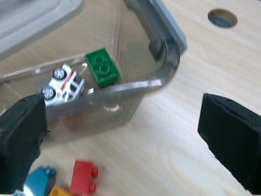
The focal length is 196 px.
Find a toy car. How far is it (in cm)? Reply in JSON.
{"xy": [63, 84], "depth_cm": 23.6}
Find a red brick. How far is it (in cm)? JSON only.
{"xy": [82, 175], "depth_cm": 19.7}
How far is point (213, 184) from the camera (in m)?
0.217
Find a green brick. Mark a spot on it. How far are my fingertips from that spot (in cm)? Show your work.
Where the fingertips would meet: at (121, 101), depth ~ 11.2 cm
Green brick: at (102, 66), depth ~ 26.5 cm
Ahead = object depth - fingertip depth = 26.5 - 11.2 = 15.3 cm
Right of the fingertips ~ -1.3 cm
Down from the fingertips ~ -3.7 cm
Straight-line distance = sqrt(ahead**2 + right**2 + down**2) = sqrt(15.3**2 + (-1.3)**2 + (-3.7)**2) = 15.8 cm
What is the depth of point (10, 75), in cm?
29.6
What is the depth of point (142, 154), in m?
0.236
